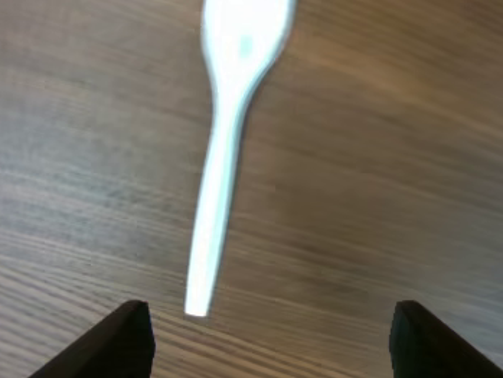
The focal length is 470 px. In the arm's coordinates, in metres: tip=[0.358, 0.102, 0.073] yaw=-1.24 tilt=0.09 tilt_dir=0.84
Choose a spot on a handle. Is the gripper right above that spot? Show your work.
Handle: pixel (215, 191)
Where the gripper would land: (283, 161)
Offset right in the image ≈ -0.025 m
Offset up in the image ≈ -0.011 m
Image right, in the arm's axes = (cos(yaw), sin(yaw)) = (cos(-1.24), sin(-1.24)) = (0.325, -0.946)
Image up, in the arm's axes = (-sin(yaw), cos(yaw)) = (0.946, 0.325)
Move = offset right × image right + offset up × image up = -0.025 × (0.325, -0.946) + (-0.011) × (0.946, 0.325) = (-0.019, 0.020) m
Goal = tip + move = (0.358, 0.102) + (-0.019, 0.020) = (0.339, 0.122) m
Length of the move = √((-0.019)² + 0.020²) = 0.028 m
Lined up (within 0.02 m)? 0.028 ≥ 0.02, so no
